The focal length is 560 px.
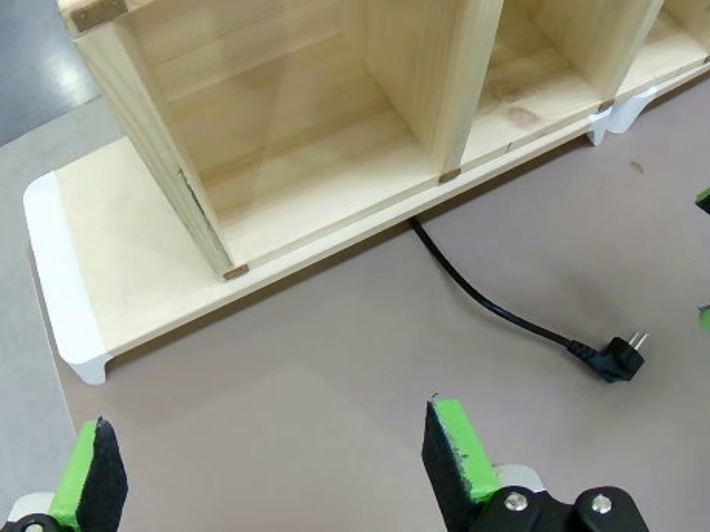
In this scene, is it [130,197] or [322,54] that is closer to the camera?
[130,197]

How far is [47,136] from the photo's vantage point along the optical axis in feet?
4.923

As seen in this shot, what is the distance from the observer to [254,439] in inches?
17.32

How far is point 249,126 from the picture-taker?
47.0cm

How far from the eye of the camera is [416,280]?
489 mm

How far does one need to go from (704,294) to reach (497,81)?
292mm

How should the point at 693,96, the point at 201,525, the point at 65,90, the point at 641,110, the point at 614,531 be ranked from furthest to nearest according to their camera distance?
1. the point at 65,90
2. the point at 693,96
3. the point at 641,110
4. the point at 201,525
5. the point at 614,531

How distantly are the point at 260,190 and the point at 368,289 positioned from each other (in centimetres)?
12.6

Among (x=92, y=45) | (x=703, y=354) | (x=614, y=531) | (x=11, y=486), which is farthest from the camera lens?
(x=11, y=486)

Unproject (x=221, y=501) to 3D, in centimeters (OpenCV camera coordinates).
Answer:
(-10.5, 19.3, 42.0)

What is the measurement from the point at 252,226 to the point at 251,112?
11.4 cm

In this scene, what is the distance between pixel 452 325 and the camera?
18.70 inches

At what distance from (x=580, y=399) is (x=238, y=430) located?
291 mm

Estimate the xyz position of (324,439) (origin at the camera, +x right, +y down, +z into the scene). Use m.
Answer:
(-0.023, 0.141, 0.440)

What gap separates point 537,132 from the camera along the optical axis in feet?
1.540

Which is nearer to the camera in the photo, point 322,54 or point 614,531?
point 614,531

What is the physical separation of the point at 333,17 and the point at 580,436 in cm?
43.3

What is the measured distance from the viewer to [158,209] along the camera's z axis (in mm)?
463

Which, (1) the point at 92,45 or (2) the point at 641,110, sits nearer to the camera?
(1) the point at 92,45

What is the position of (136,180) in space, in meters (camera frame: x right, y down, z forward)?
(-0.195, -0.078, 0.474)

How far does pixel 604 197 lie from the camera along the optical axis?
520mm

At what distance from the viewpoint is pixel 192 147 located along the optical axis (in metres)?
0.460

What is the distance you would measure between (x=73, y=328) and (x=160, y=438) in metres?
0.118
